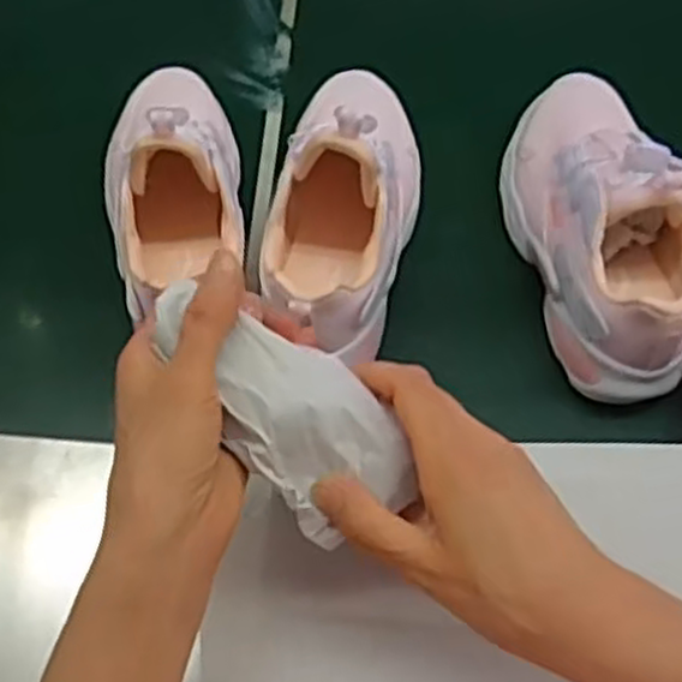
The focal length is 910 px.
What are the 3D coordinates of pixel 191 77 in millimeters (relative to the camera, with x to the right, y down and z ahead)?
(-101, -173, 622)

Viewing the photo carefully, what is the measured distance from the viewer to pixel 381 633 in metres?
0.41

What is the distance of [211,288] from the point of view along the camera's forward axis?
0.36 m

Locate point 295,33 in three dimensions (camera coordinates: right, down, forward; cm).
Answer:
(-3.5, -22.6, 70.4)

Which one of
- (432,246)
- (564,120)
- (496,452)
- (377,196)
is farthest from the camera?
(432,246)

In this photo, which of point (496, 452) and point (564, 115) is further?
point (564, 115)

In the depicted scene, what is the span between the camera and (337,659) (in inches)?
15.93

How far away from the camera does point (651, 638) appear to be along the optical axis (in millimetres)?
328

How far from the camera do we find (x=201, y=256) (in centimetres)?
53.8

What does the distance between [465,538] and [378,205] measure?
24.0cm

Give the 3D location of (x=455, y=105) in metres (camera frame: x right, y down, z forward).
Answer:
(0.084, -0.174, 0.712)

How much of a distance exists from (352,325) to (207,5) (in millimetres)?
334

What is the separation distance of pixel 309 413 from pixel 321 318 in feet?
0.50

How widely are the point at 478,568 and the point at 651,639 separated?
0.07 m

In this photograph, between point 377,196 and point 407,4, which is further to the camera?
point 407,4

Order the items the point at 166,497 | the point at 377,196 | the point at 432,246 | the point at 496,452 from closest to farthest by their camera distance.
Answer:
the point at 166,497, the point at 496,452, the point at 377,196, the point at 432,246

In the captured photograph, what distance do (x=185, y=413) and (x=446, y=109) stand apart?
1.457 feet

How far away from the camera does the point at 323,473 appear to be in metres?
0.36

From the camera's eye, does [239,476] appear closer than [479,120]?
Yes

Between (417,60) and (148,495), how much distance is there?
1.615 feet

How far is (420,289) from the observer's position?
67.3 cm

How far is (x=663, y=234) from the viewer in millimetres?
568

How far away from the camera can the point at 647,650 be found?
1.072 feet
